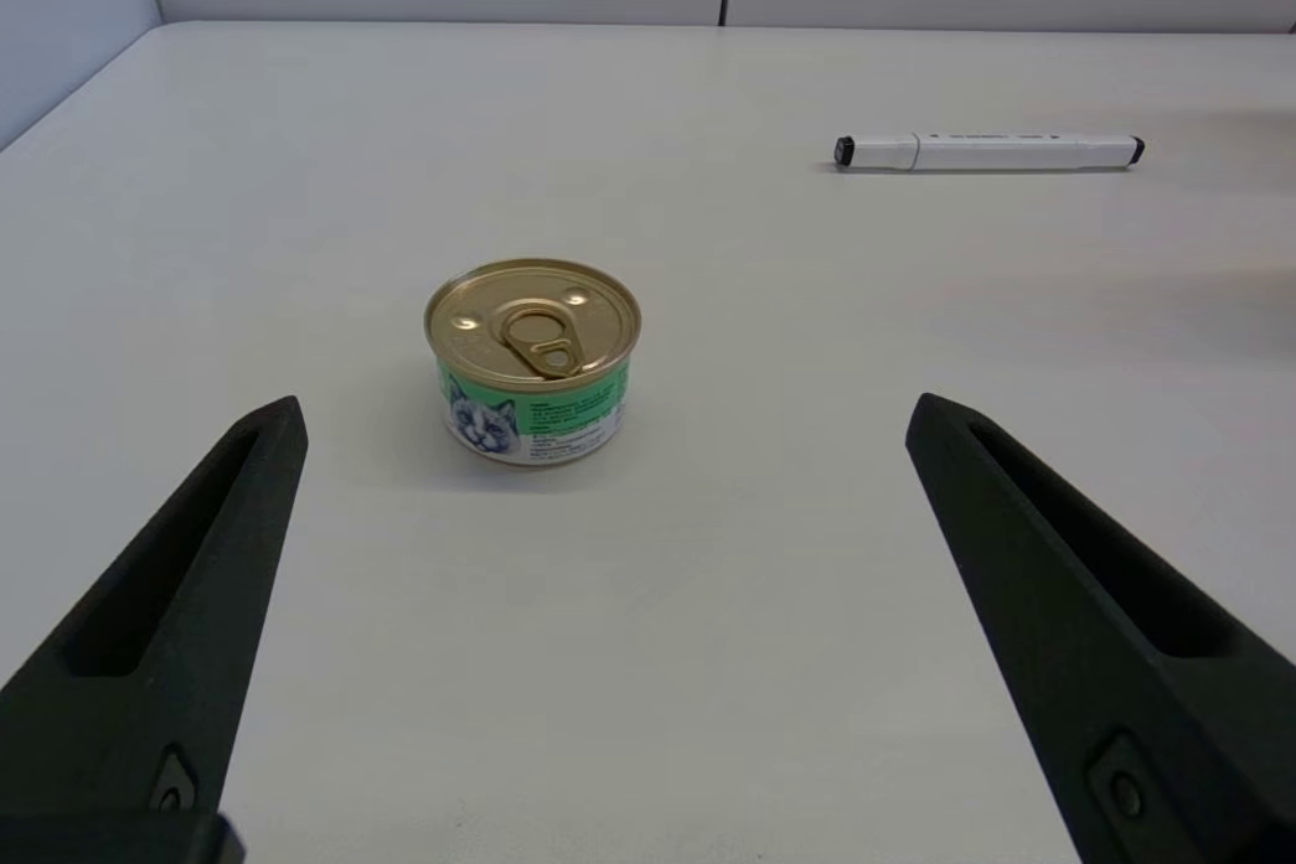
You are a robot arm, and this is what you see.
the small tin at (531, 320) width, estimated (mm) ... 54
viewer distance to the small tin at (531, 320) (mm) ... 246
